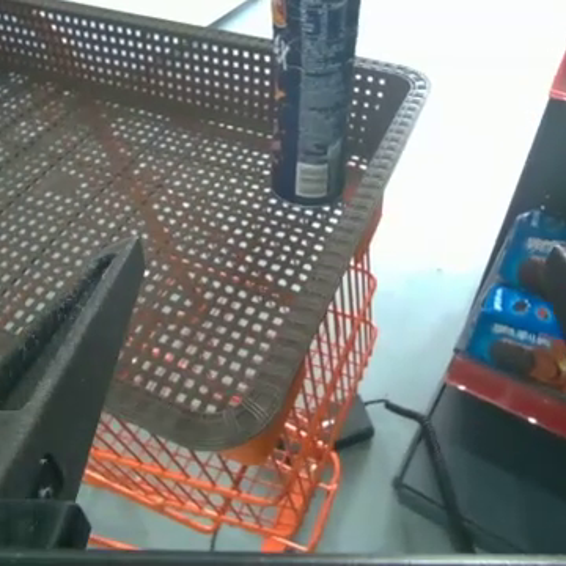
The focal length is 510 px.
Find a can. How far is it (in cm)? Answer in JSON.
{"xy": [313, 22], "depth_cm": 31.2}
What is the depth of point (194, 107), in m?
0.520
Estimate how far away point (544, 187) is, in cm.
72.1
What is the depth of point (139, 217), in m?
0.434
